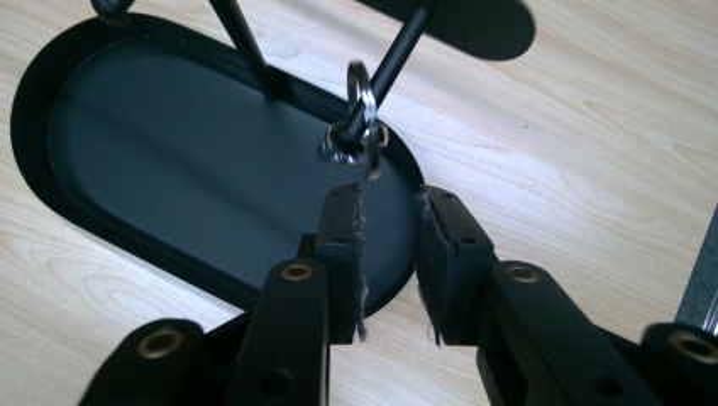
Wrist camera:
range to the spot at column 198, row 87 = 27.8 cm
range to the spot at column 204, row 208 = 26.9 cm
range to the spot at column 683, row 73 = 28.6 cm
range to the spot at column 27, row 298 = 26.2 cm
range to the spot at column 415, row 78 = 28.3 cm
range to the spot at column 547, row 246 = 27.1 cm
